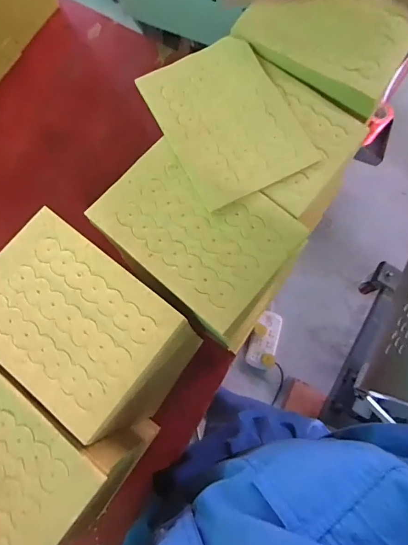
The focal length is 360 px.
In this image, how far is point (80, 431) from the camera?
0.892ft

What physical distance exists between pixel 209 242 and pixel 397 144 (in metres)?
1.27

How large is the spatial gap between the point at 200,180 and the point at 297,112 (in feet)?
0.39

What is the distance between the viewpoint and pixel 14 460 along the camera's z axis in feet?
0.90

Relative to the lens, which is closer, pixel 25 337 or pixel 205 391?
pixel 25 337

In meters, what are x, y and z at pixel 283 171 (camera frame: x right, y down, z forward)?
(0.073, -0.093, 0.327)

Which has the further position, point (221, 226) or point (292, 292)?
point (292, 292)

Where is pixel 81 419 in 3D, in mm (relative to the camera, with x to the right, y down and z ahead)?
(-92, 110, 274)

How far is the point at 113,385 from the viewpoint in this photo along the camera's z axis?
0.28 metres

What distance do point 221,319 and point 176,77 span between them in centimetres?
24.1

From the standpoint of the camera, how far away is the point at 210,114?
1.111 feet

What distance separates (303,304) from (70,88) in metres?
1.08

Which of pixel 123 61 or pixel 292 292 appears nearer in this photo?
pixel 123 61

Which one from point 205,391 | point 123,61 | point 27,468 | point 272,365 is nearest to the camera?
point 27,468

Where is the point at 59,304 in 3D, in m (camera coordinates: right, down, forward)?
(-0.120, 0.026, 0.295)

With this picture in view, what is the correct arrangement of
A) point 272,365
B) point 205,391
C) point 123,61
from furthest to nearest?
1. point 272,365
2. point 123,61
3. point 205,391

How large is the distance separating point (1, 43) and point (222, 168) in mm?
465

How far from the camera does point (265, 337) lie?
1320mm

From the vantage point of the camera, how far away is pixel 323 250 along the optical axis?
4.557 feet

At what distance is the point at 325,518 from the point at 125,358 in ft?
0.54

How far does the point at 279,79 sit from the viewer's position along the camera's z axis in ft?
1.13

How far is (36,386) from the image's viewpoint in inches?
11.13

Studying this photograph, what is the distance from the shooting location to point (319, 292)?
1380 millimetres
